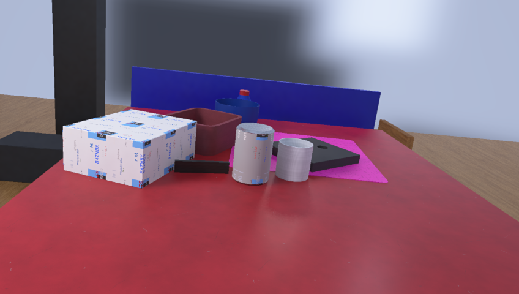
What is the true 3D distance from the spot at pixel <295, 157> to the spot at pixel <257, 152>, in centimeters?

Approximately 9.3 centimeters

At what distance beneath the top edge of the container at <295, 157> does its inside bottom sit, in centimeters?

Approximately 6.9 centimeters

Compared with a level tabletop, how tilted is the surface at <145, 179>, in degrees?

Approximately 90°

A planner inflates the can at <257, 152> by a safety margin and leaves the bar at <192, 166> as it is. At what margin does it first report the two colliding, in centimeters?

Approximately 1.3 centimeters

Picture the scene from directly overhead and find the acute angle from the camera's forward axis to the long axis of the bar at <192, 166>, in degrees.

Approximately 75°

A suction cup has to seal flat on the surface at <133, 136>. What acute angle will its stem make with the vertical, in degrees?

Approximately 1°

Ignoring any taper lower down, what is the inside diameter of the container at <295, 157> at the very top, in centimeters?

Approximately 6.7 centimeters

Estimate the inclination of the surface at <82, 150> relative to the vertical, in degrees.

Approximately 0°

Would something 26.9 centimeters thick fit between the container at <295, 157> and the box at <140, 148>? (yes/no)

No

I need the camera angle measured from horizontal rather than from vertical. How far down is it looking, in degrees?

Approximately 16°

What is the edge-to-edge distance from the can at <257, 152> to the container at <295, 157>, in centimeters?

Approximately 2.7 centimeters

